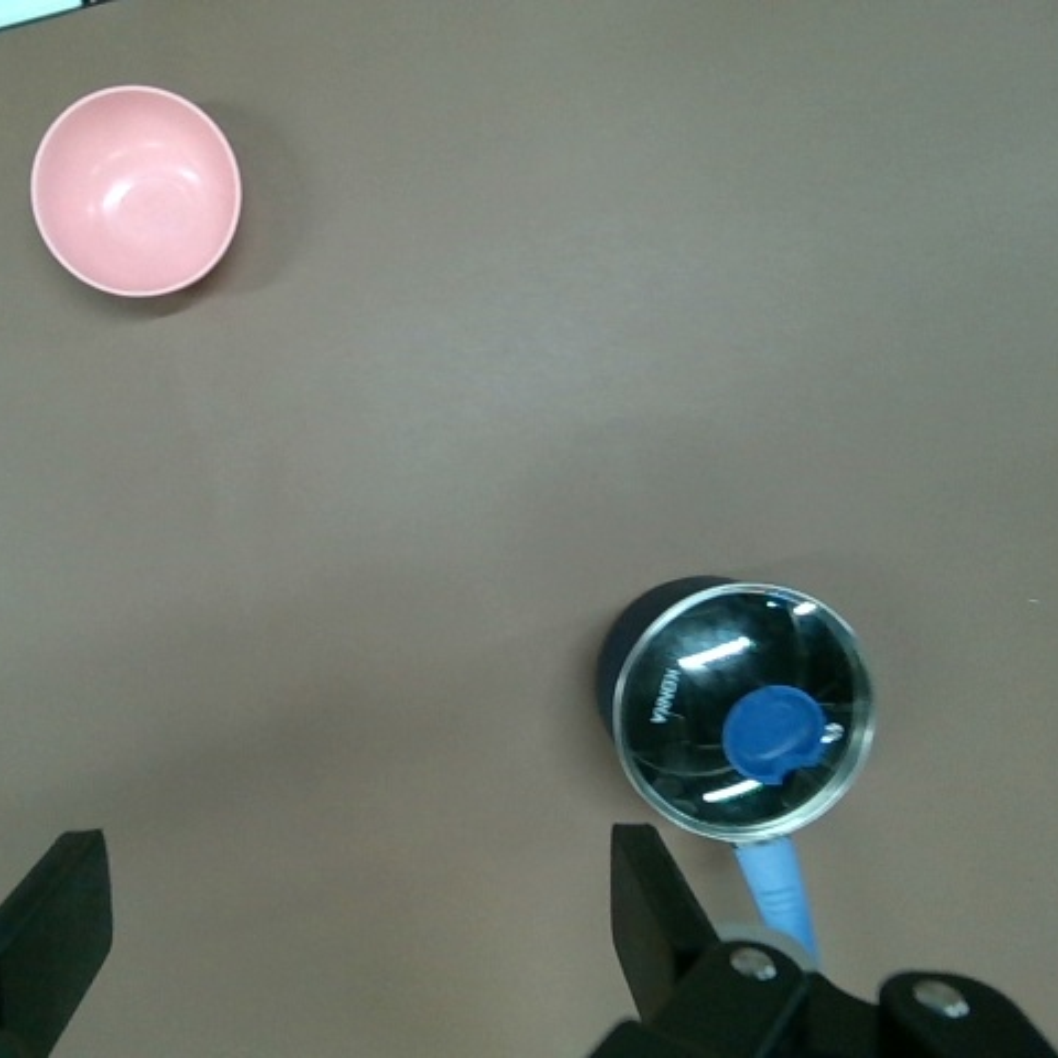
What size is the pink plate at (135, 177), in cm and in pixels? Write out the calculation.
True size ≈ 13.7 cm
Opposite edges: (31, 191), (241, 191)
Size in the image = 241 - 31 = 210 px
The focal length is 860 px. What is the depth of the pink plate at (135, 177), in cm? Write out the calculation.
Depth = focal length * true size / size in the image = 860 * 13.7 / 210 = 56.1 cm
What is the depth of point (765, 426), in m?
0.625
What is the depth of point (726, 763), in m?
0.564
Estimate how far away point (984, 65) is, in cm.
60.8
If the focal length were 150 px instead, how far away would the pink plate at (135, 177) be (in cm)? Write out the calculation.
Depth = focal length * true size / size in the image = 150 * 13.7 / 210 = 9.8 cm
